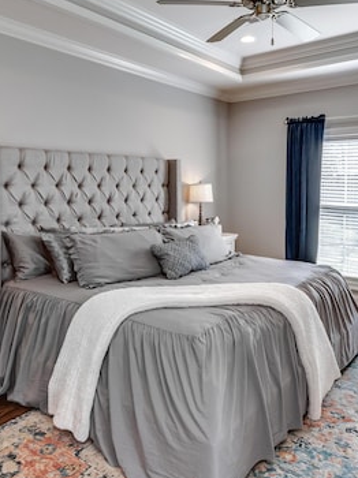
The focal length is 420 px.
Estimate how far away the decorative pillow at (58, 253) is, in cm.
282.8
